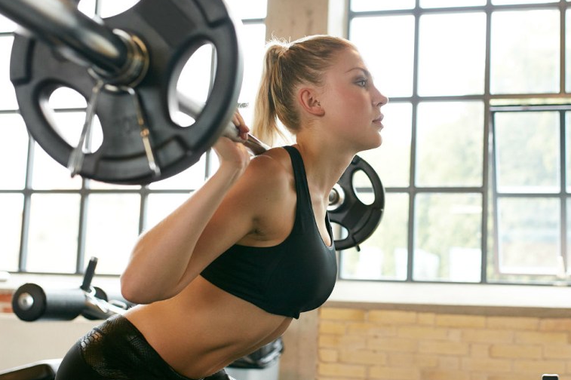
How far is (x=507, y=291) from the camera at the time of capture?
485cm

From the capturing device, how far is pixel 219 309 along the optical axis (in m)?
1.65

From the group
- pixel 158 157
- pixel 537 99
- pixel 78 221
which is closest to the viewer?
pixel 158 157

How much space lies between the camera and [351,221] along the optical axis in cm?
272

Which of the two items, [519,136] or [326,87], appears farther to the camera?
[519,136]

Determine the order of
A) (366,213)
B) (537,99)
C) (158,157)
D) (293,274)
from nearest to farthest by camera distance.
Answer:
(158,157) → (293,274) → (366,213) → (537,99)

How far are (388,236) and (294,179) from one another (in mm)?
3536

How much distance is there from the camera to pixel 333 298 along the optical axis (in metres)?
4.88

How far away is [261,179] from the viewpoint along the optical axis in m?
1.64

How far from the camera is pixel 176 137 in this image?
110 cm

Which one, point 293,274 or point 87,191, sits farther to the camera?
point 87,191

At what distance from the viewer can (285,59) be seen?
2.06m

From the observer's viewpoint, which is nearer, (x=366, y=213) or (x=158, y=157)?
(x=158, y=157)

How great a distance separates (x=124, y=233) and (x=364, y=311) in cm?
203

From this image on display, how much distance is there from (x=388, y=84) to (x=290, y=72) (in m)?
3.45

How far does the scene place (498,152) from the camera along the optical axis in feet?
16.7

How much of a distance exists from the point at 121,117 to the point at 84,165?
0.09 meters

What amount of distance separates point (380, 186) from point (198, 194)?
1.48 metres

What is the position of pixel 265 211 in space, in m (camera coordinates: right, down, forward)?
(-0.04, 0.04, 1.61)

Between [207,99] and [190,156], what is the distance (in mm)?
86

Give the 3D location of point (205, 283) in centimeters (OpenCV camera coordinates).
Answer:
(-17, 20, 167)

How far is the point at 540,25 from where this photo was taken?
5149 mm

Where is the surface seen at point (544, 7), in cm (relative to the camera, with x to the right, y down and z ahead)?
(170, -120, 514)
